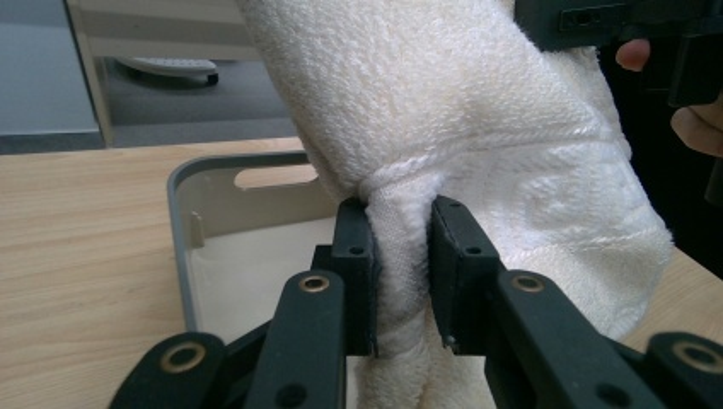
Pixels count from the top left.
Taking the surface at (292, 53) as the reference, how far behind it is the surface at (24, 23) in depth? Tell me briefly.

Around 35.4 inches, I think.

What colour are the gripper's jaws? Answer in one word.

Black

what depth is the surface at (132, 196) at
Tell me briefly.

Approximately 14.8 inches.

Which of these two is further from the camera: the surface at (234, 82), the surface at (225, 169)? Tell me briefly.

Farther: the surface at (234, 82)

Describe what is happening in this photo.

A black gripper is pinching a white towel above a wooden table, with a light-coloured open bin behind it. Another black device is at the upper right, with a person's fingers visible beside it. Part of a room with a grey floor can be seen in the background.

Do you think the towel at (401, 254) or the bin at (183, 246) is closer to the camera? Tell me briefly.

It's the towel.

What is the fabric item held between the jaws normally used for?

Drying things

